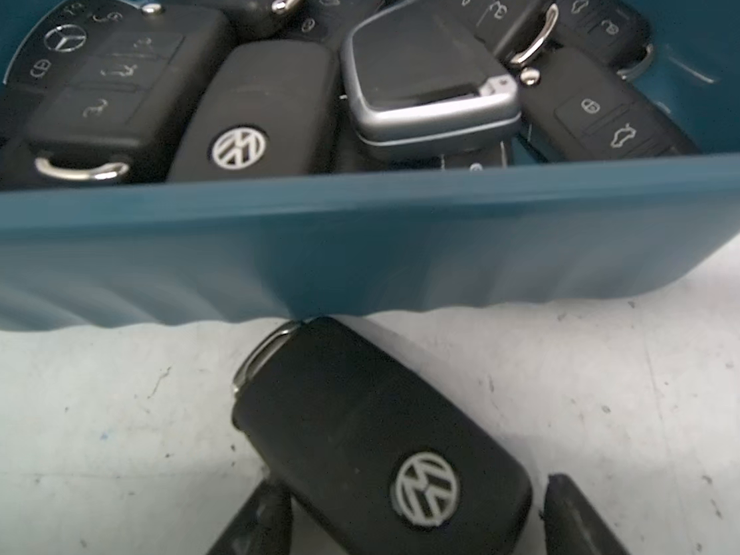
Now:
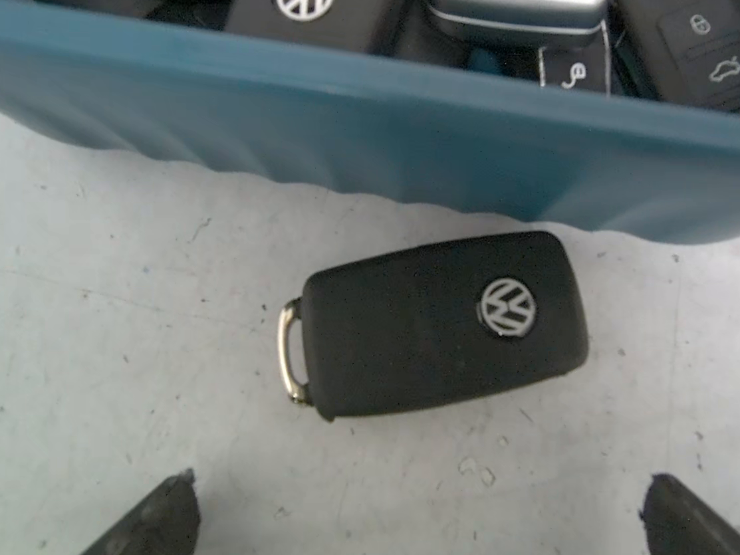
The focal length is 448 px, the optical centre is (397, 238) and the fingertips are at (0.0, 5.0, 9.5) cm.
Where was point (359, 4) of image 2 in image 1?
[290, 147]
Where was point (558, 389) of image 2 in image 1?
[552, 464]
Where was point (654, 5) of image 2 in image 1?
[548, 100]
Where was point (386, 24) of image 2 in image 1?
[318, 160]
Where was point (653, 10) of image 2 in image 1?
[548, 105]
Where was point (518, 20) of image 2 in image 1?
[445, 129]
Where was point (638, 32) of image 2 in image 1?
[541, 124]
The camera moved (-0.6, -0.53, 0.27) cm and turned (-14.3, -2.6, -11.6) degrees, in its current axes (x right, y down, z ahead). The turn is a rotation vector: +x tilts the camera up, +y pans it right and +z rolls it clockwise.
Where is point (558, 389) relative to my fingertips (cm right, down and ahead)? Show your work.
Match in image 1: (552, 464)
Lens distortion: small, but non-square pixels can throw off triangulation
Depth ≈ 10.2 cm
Right of the camera ≈ 3.6 cm
Down from the camera ≈ 3.2 cm
Offset = (right, down, depth) − fingertips = (3.6, 3.2, 10.2) − (0.0, 5.0, 9.5) = (3.6, -1.8, 0.7) cm
Is that point where the fingertips would close? maybe
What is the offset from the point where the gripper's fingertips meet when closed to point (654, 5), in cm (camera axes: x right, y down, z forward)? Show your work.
Match in image 1: (548, 100)
Lens distortion: small, but non-square pixels can throw off triangulation
Depth ≈ 11.0 cm
Right of the camera ≈ 6.3 cm
Down from the camera ≈ -5.4 cm
Offset = (right, down, depth) − fingertips = (6.3, -5.4, 11.0) − (0.0, 5.0, 9.5) = (6.3, -10.4, 1.5) cm
Is that point where the fingertips would close? no
